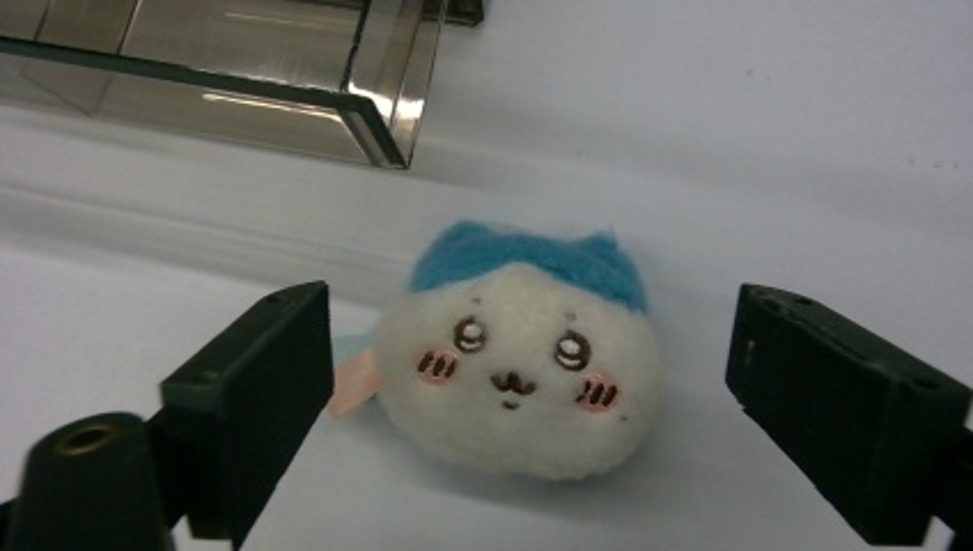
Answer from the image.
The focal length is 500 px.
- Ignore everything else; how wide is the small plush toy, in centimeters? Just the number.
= 6.0
